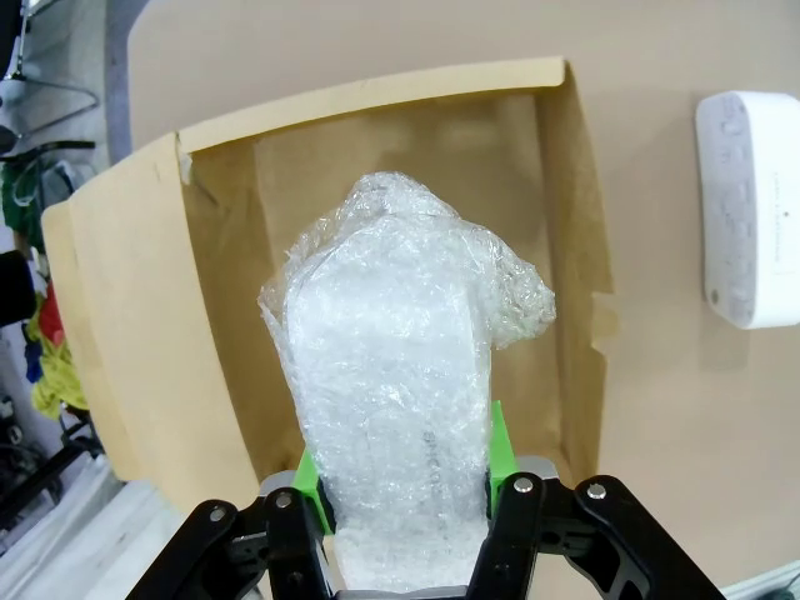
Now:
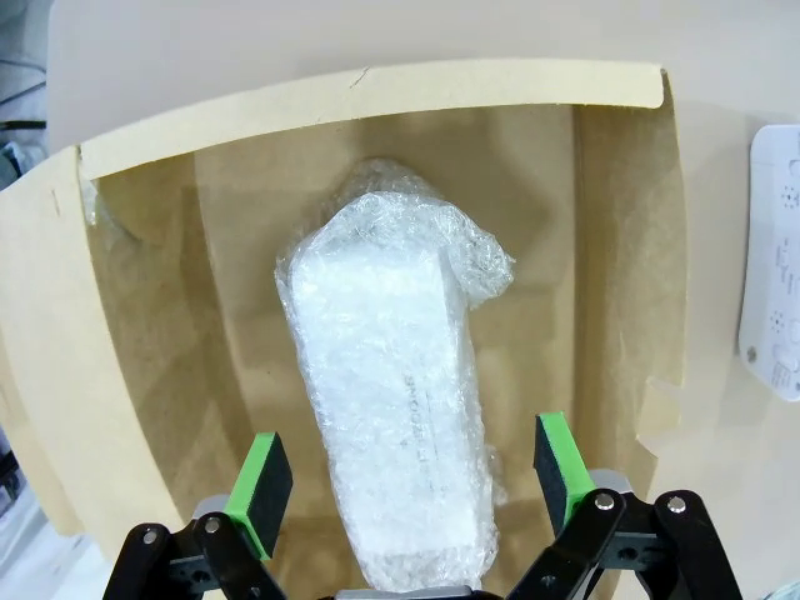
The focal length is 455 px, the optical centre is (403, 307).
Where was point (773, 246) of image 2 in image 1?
[719, 200]
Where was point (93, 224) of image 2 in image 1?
[187, 184]
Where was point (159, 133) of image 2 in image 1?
[237, 122]
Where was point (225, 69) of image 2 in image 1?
[275, 85]
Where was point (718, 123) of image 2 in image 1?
[663, 103]
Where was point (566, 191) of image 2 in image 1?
[535, 165]
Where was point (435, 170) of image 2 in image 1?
[433, 154]
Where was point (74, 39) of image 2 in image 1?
[150, 61]
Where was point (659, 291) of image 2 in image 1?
[589, 221]
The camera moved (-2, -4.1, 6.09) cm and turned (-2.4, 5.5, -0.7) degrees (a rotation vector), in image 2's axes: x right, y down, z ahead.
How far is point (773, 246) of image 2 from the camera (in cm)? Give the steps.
In image 1: (719, 200)
Lens distortion: too large to triangulate
Depth ≈ 17.7 cm
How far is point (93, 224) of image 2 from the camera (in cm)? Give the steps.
In image 1: (187, 184)
Lens distortion: too large to triangulate
Depth ≈ 12.5 cm
